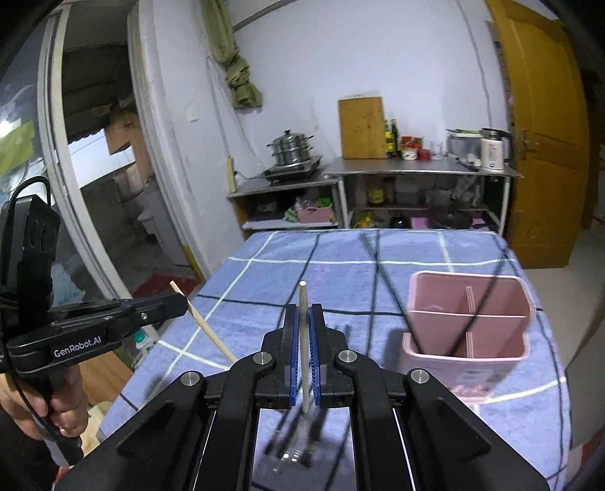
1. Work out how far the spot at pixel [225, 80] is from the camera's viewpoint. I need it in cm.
129.6 cm
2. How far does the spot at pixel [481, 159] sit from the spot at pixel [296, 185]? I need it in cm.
112.7 cm
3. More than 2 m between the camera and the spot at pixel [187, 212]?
No
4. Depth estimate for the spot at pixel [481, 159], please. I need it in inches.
38.0 in
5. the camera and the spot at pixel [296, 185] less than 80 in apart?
Yes
